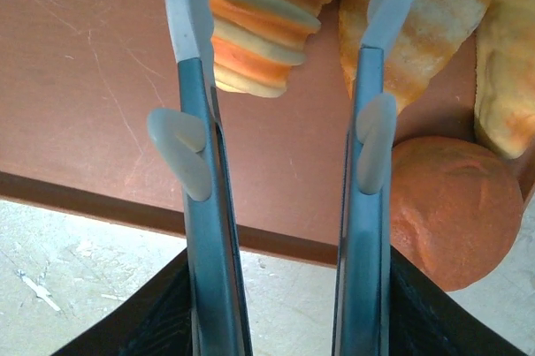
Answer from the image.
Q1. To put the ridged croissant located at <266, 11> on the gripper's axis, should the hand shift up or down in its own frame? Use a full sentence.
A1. To aim directly at the ridged croissant located at <266, 11>, the end effector must shift, in its own frame, up.

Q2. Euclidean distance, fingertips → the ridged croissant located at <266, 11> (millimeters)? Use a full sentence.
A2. Distance from the claw tips to the ridged croissant located at <266, 11> is estimated at 99 mm.

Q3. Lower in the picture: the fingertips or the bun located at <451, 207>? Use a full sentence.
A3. The fingertips are lower in the picture.

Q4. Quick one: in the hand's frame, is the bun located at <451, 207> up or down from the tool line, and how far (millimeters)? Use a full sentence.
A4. The gripper's vertical error to the bun located at <451, 207>, expressed in its own frame, is 37 mm down.

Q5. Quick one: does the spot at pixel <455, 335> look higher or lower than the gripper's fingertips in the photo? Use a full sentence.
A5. The spot at pixel <455, 335> is lower in the photo.

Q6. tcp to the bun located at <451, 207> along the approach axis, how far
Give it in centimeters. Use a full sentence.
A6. To be level with the bun located at <451, 207>, the gripper must still advance 7.1 cm.

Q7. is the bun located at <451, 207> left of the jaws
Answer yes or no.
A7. No

